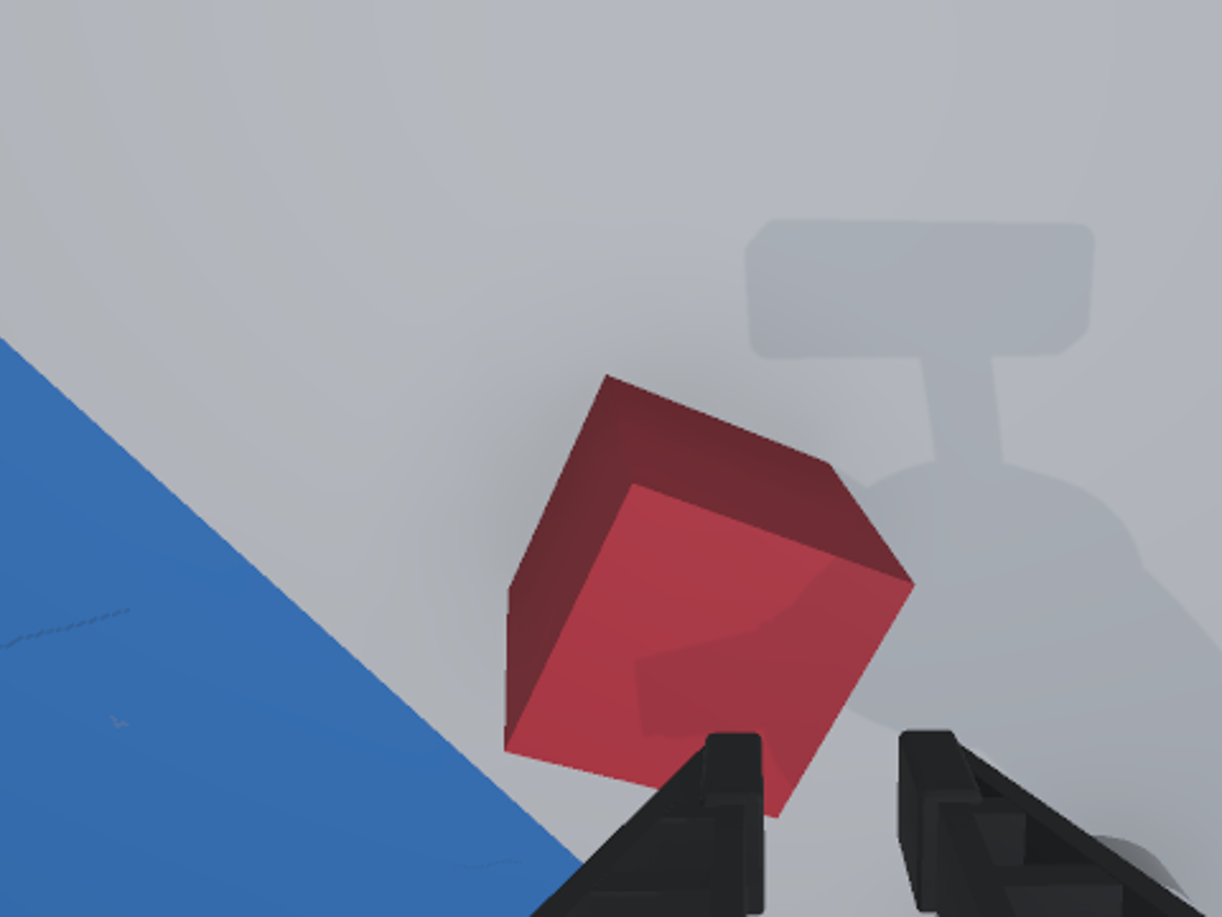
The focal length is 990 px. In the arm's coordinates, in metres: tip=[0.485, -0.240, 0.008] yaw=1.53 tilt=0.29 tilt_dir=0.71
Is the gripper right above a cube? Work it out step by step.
Cube: at (691, 599)
Where the gripper would land: (751, 593)
Gap right in the image: about -0.011 m
Gap up in the image: about 0.001 m
Image right, in the arm's axes = (cos(yaw), sin(yaw)) = (cos(1.53), sin(1.53)) = (0.041, 0.999)
Image up, in the arm's axes = (-sin(yaw), cos(yaw)) = (-0.999, 0.041)
Move = gap right * image right + gap up * image up = -0.011 * (0.041, 0.999) + 0.001 * (-0.999, 0.041) = (-0.001, -0.011) m
Target = tip + move = (0.485, -0.240) + (-0.001, -0.011) = (0.484, -0.251) m
Length of the move = sqrt((-0.001)^2 + (-0.011)^2) = 0.011 m
Lined up (within 0.02 m)? 0.011 < 0.02, so yes
